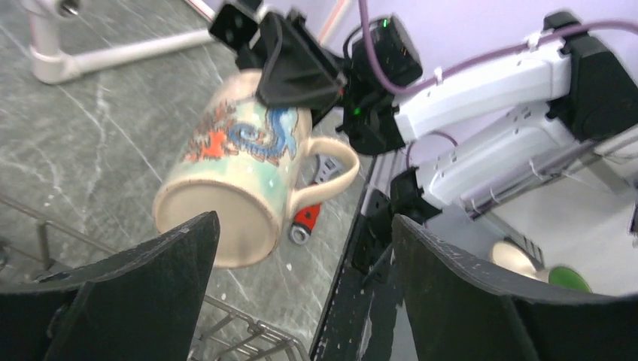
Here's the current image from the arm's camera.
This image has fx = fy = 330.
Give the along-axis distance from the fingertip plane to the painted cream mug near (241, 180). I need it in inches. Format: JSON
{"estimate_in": 1.1}
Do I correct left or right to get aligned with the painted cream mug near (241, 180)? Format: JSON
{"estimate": "left"}
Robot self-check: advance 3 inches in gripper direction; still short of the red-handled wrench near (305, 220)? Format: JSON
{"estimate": true}
